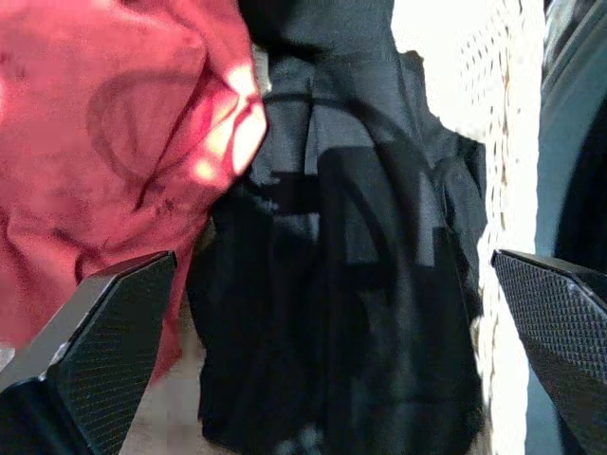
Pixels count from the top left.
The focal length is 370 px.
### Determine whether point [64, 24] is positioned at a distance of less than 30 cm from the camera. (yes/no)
yes

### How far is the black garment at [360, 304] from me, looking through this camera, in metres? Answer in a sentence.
In this image, the depth of the black garment at [360, 304] is roughly 0.190 m.

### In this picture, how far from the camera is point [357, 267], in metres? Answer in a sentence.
In camera coordinates, point [357, 267] has a depth of 0.190 m.

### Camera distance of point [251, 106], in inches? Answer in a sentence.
In this image, the depth of point [251, 106] is roughly 7.6 in.

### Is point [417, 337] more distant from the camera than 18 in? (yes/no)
no

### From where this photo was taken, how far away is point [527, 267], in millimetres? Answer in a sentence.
Measured from the camera, point [527, 267] is 93 mm away.

